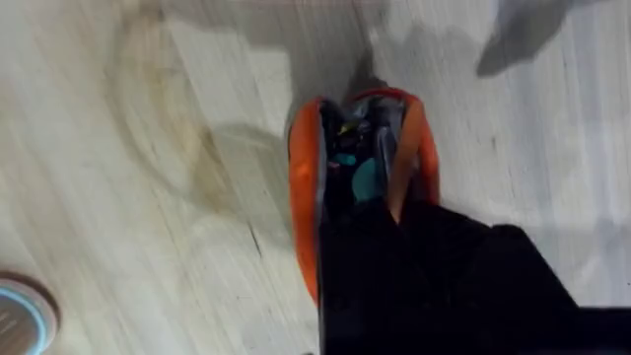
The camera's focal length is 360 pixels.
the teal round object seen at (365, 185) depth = 25 centimetres
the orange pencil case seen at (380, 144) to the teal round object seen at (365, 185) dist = 3 centimetres
